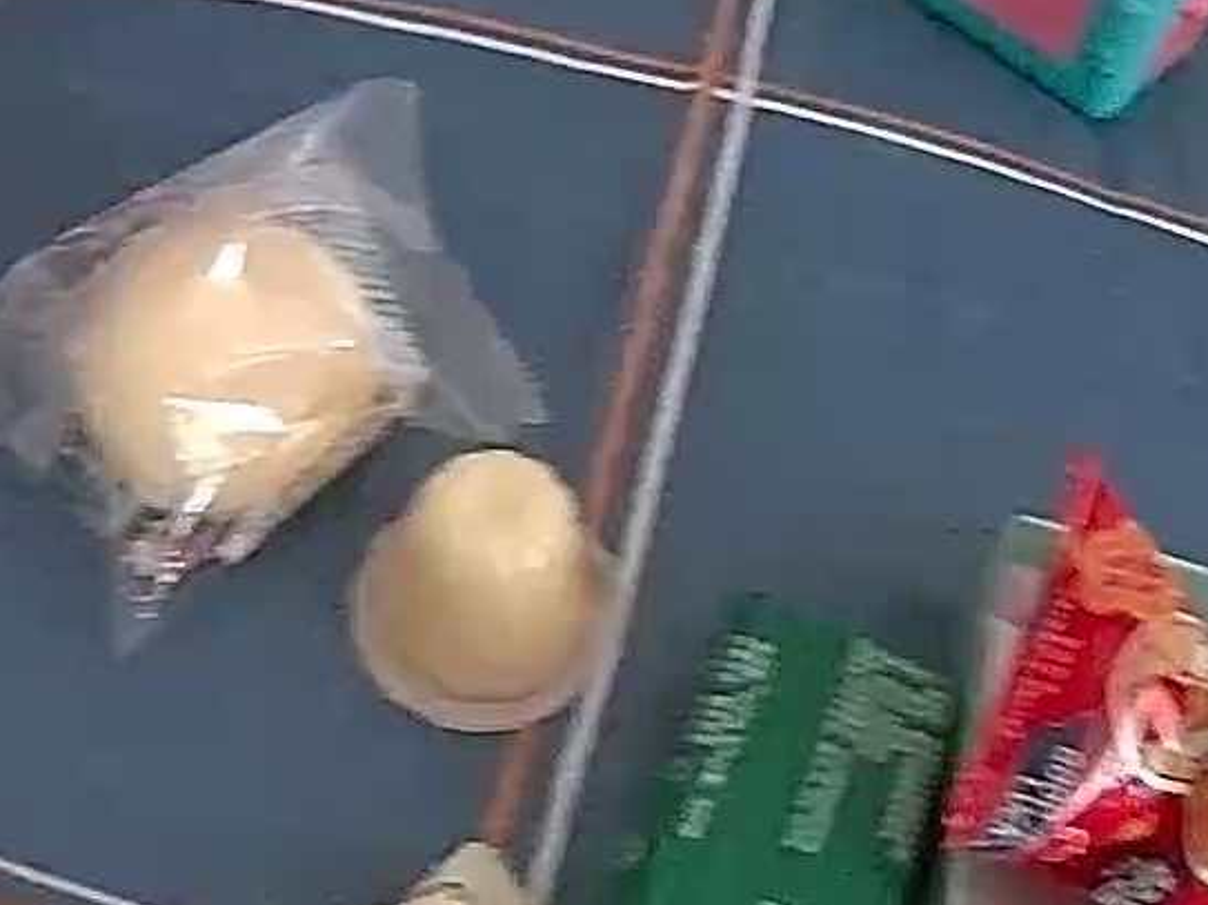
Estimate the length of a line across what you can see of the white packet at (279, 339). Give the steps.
Physical span ≈ 8.8 cm
Endpoints: (34, 472), (441, 252)
Span in pixels = √((441 - 34)² + (472 - 252)²) = 463 px
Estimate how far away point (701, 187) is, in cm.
29.9
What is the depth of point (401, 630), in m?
0.238
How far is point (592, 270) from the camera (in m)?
0.288
